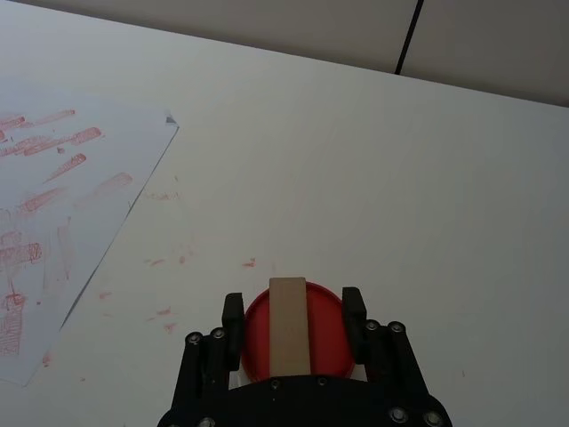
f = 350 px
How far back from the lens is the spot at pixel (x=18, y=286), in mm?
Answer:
About 219 millimeters
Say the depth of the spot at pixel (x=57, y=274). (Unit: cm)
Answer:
About 22.4 centimeters
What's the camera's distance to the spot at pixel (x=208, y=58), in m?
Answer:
About 0.341 meters
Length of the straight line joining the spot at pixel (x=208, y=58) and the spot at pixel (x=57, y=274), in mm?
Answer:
About 236 millimeters
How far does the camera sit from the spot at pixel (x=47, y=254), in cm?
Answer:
About 23.1 centimeters
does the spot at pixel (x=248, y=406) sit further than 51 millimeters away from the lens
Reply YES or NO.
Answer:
YES
